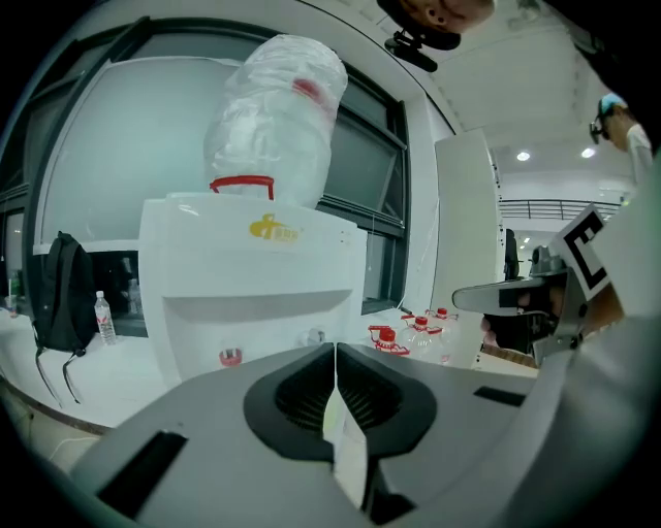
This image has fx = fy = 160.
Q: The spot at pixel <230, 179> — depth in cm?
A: About 17.6 cm
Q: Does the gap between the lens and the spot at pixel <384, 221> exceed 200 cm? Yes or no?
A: No
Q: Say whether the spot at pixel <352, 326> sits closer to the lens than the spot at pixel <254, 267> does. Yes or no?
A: No
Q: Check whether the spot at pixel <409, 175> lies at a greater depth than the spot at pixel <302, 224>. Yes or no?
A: Yes
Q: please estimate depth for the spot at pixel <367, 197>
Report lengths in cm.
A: About 126.4 cm
